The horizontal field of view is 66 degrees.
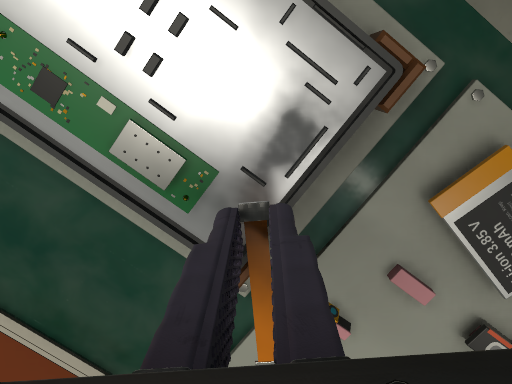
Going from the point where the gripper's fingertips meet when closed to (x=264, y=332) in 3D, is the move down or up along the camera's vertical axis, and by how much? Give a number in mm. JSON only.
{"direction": "down", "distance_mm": 62}

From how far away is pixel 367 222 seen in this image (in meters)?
0.276

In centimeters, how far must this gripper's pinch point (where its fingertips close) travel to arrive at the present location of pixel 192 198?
5.5

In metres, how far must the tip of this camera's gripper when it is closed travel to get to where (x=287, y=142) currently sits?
0.058

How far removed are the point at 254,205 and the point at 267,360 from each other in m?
0.096

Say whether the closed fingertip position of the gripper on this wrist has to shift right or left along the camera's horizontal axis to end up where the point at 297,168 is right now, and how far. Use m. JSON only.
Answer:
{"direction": "right", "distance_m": 0.025}

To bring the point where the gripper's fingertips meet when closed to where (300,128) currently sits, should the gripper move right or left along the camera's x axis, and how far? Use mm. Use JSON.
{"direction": "right", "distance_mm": 26}

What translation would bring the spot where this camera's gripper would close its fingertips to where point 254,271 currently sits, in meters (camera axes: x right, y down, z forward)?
(-0.001, 0.025, 0.006)

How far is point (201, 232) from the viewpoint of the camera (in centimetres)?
25.2

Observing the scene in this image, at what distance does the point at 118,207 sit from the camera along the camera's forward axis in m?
0.277

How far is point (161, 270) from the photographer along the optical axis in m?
0.297

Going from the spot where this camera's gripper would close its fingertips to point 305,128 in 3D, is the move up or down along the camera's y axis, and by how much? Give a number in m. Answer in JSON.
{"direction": "up", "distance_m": 0.056}

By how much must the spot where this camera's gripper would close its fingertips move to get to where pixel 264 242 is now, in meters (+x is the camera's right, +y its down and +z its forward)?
(0.004, 0.008, 0.001)

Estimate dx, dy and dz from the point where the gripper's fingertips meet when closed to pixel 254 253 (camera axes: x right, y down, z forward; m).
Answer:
(-0.001, 0.015, 0.003)

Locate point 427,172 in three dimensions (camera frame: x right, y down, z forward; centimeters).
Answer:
(11.5, -1.3, 26.4)

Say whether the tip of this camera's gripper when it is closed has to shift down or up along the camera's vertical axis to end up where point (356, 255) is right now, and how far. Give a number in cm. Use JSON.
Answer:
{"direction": "down", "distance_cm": 2.7}

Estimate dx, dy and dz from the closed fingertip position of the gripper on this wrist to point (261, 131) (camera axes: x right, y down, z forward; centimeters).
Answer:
(0.3, -5.4, 2.4)

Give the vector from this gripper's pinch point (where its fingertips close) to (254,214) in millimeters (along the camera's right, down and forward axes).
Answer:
(-1, -7, -4)
